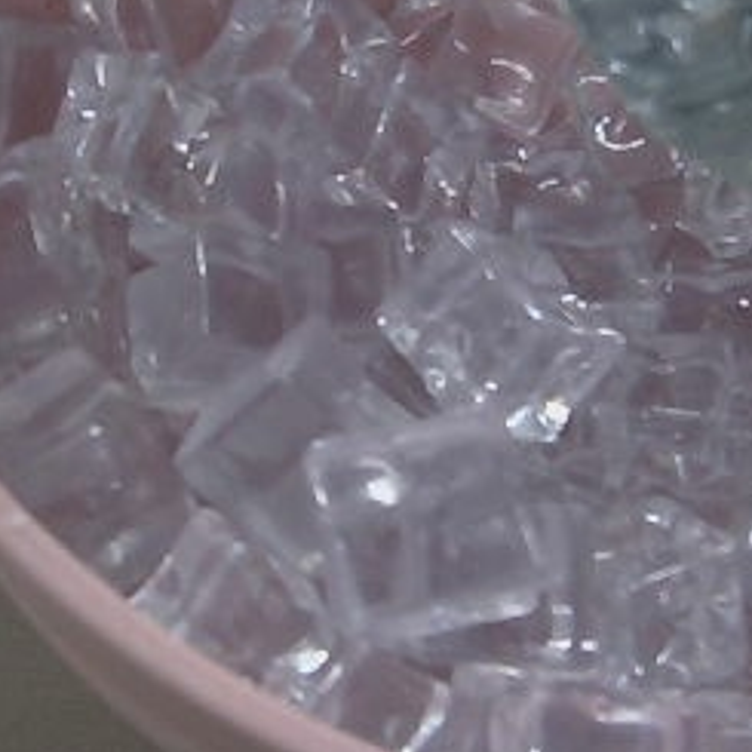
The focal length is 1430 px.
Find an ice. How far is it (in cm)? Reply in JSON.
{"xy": [75, 446], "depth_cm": 17.5}
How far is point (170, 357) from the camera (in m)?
0.19
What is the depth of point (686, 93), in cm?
19.4
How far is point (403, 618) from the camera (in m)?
0.17
